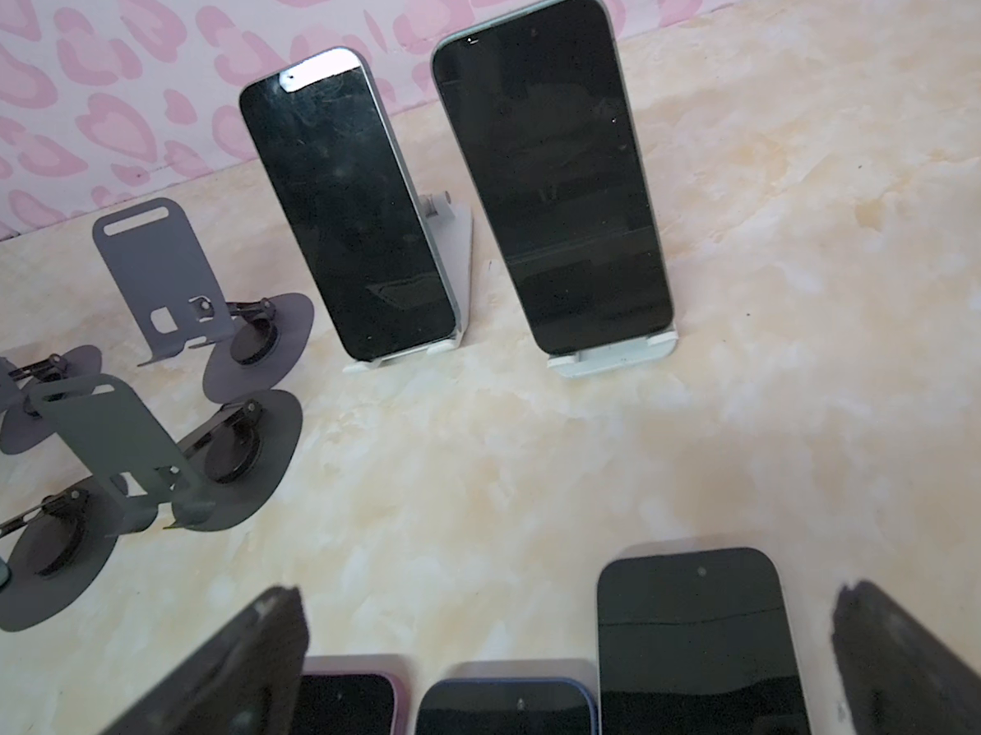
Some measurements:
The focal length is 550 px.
Which side of the frame, right or left, holds the dark phone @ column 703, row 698?
Options: left | right
Answer: right
Is the statement 'the dark phone is to the left of the gripper, as the camera sees it' true or false?
Options: false | true
Answer: false
Would a gripper starting at the left edge of the image have more or less risk of hitting the white stand @ column 643, row 349 than one at the right edge?
Options: less | more
Answer: less
